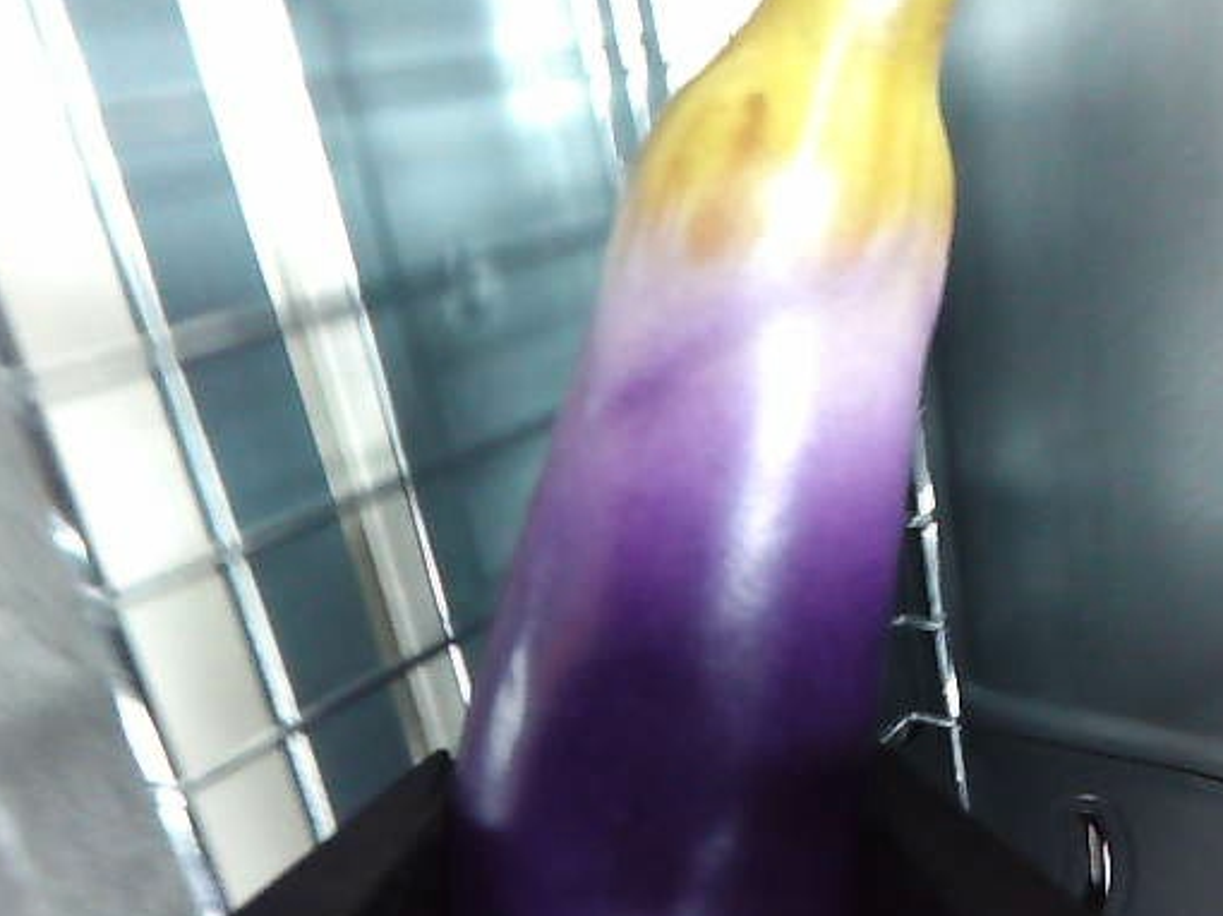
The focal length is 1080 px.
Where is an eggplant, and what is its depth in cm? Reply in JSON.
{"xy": [663, 754], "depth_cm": 9.3}
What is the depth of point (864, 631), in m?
0.10
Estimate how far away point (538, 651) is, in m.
0.10
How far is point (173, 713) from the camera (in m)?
0.20
